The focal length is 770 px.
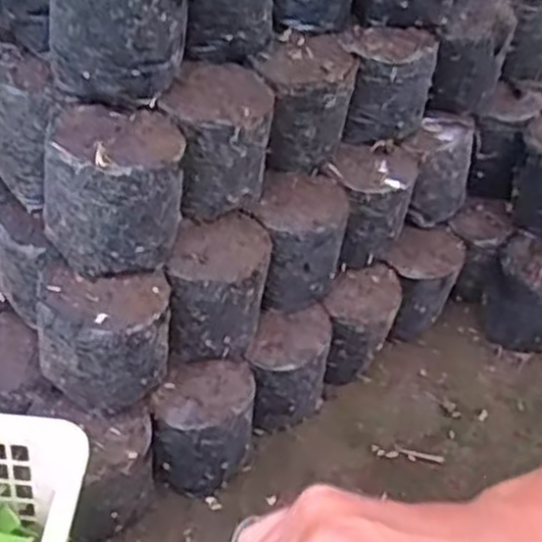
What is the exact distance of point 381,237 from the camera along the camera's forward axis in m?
0.72

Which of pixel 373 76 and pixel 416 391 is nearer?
pixel 373 76

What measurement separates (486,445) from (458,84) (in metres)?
0.34

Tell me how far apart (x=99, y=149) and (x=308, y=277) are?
23.4cm

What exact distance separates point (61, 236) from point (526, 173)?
17.84 inches

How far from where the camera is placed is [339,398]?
0.74 meters

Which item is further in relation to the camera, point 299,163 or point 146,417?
point 299,163

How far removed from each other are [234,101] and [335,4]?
5.64 inches

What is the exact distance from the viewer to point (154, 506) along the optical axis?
0.64m

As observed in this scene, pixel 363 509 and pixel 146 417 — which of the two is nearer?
pixel 363 509

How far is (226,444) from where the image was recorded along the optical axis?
24.01 inches

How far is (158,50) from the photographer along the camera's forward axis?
0.54 m

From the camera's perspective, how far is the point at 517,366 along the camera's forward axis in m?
0.79

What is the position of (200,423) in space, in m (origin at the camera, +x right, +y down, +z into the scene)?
(-0.054, 0.118, 0.590)

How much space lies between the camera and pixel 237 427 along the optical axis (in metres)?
0.61

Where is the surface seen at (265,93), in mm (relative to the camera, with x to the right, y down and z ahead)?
(-5, -139, 611)

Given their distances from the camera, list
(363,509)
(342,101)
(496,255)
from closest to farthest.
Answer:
(363,509) → (342,101) → (496,255)

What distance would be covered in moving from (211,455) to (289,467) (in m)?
0.10

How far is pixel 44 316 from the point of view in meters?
0.53

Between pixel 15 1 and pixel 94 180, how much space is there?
0.18 metres

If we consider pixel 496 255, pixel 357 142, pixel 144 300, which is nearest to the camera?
pixel 144 300

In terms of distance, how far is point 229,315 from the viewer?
60.5cm

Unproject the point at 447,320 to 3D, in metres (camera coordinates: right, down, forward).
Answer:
(0.186, 0.052, 0.829)
